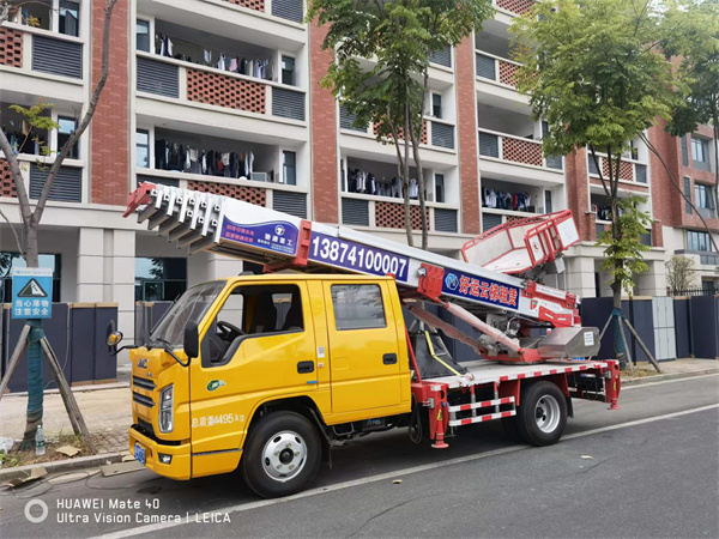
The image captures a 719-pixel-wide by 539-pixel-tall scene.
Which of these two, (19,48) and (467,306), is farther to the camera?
(19,48)

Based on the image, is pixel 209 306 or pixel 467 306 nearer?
pixel 209 306

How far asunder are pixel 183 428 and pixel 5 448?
3.79 metres

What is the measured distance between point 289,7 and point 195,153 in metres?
5.28

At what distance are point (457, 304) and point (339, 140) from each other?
10227 mm

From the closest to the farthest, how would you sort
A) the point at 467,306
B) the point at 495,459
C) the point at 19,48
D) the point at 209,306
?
the point at 209,306 → the point at 495,459 → the point at 467,306 → the point at 19,48

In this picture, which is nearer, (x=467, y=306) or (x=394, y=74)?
(x=467, y=306)

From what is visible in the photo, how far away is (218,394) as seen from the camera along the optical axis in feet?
16.5

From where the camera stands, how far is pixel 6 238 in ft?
44.3

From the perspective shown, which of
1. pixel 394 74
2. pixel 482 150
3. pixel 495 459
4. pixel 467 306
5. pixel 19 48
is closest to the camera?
pixel 495 459

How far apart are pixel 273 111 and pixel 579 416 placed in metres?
11.5

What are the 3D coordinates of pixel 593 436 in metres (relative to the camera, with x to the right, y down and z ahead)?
(3.28, 2.34, 7.67)

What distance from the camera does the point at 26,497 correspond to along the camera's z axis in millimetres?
5766

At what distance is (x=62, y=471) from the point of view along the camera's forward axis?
6.67 m

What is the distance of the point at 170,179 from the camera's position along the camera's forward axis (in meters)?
14.0

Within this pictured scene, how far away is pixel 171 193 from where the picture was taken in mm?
5609

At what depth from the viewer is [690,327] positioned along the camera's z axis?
17594 mm

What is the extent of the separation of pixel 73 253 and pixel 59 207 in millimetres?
2444

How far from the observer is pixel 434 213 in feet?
60.6

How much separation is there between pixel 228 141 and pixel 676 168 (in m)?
25.4

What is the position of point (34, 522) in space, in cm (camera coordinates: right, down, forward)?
(-298, 232, 502)

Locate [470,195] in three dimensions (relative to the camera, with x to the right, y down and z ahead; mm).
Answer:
(3903, -2595, 19312)

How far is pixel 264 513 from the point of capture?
16.3 feet
